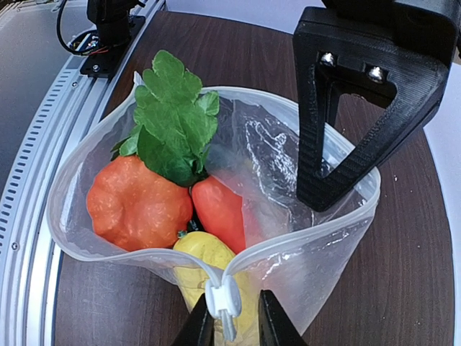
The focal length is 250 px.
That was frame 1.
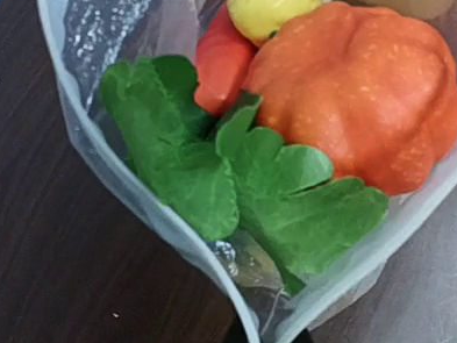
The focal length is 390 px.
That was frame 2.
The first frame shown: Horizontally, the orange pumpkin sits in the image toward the left.
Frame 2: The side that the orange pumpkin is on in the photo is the right.
